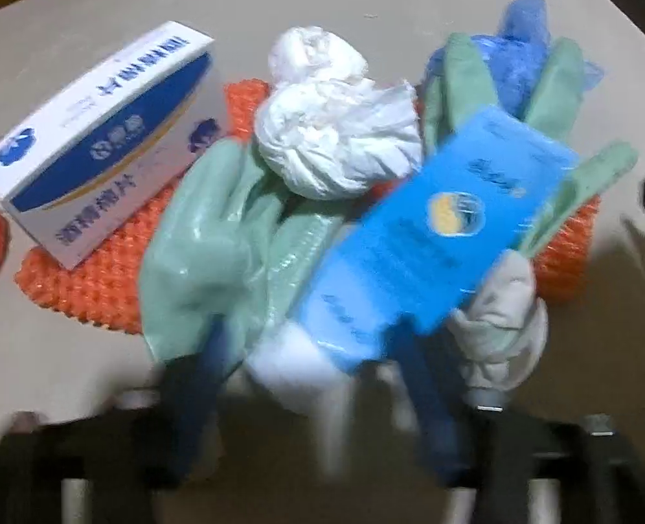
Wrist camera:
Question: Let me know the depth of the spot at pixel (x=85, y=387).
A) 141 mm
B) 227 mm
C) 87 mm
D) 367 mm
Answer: A) 141 mm

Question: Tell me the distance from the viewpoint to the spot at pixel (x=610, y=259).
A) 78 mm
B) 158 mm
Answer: B) 158 mm

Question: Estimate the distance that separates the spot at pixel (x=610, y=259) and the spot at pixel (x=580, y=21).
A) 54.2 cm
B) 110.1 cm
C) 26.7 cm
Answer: C) 26.7 cm

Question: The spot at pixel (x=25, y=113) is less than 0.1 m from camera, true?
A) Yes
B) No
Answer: B) No

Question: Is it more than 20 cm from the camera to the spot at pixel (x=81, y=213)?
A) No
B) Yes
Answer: A) No

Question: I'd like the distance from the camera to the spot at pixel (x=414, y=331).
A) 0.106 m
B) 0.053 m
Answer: A) 0.106 m

